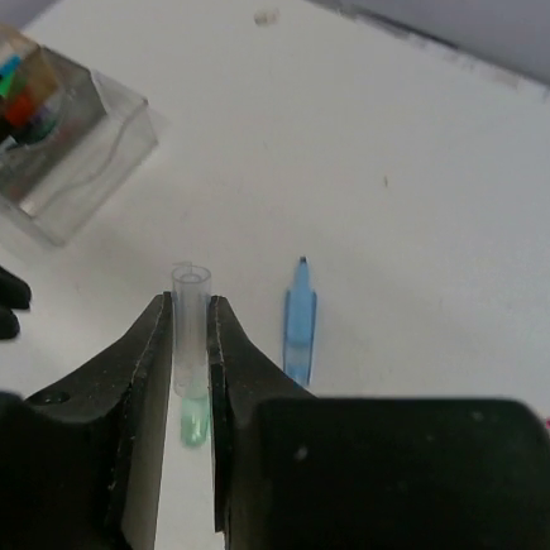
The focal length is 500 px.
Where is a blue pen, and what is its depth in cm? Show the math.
Pixel: (301, 300)
Opposite edges: (285, 320), (315, 322)
Size in pixels = √((315 - 285)² + (322 - 320)²) = 30 px
Actual size ≈ 2.5 cm
Distance from the camera = focal length × actual size / size in pixels = 500 × 2.5 / 30 = 41.7 cm
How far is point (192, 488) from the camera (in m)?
0.381
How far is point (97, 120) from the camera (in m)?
0.549
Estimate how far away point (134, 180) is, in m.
0.518
